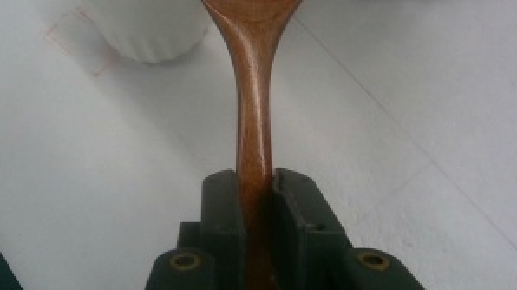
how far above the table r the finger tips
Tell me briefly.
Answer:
The drop is 7.5 cm.
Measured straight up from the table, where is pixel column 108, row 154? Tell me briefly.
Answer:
It's 0.0 cm up.
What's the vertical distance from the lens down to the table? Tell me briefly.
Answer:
It's 18.7 cm up.
